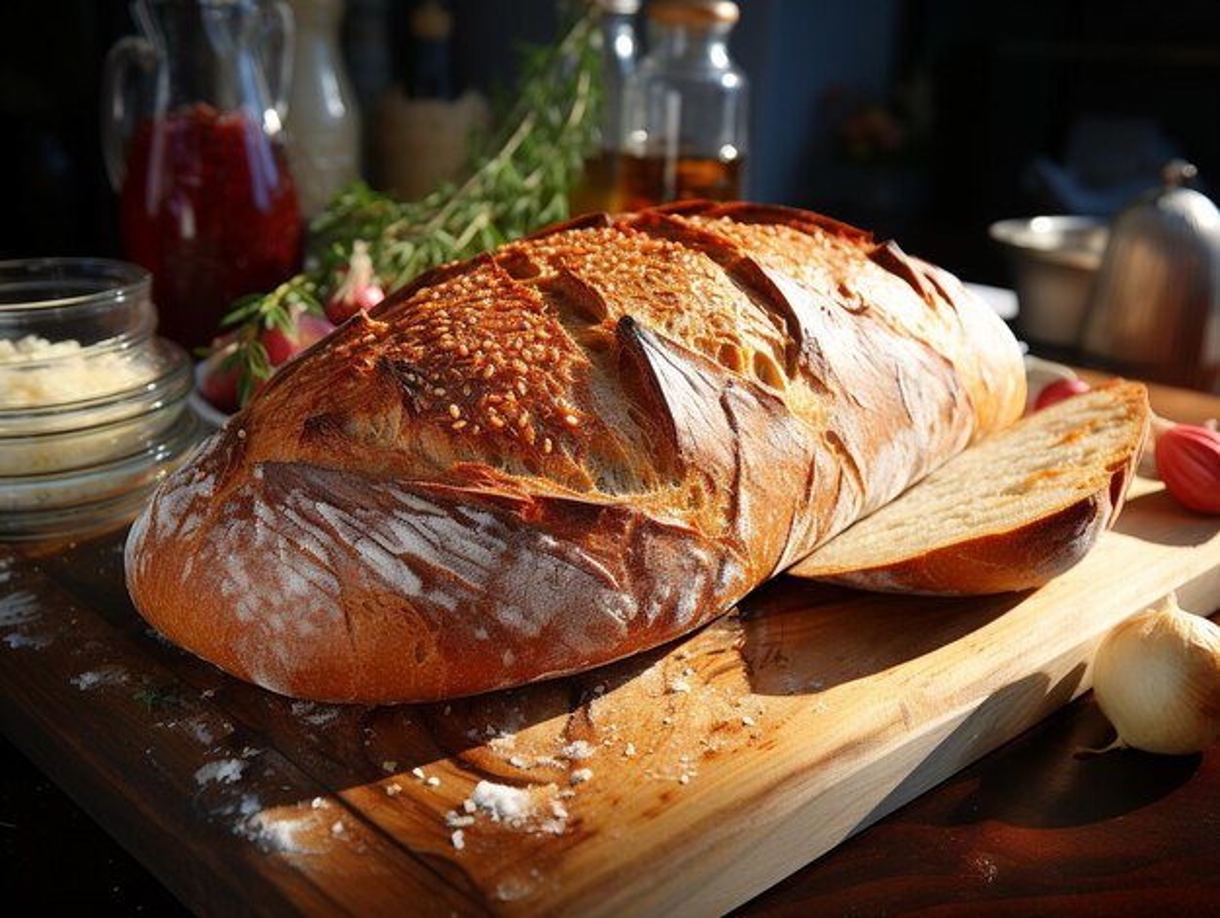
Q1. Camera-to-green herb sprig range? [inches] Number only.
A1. 29.7

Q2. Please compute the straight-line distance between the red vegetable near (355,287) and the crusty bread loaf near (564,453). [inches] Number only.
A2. 7.7

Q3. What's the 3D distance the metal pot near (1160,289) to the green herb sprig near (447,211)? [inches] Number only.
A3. 12.4

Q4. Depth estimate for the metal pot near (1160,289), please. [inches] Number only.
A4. 31.1

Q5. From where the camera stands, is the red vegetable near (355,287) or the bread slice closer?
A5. bread slice

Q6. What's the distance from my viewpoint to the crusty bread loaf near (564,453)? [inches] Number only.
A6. 20.7

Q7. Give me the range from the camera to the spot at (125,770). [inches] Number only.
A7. 19.7

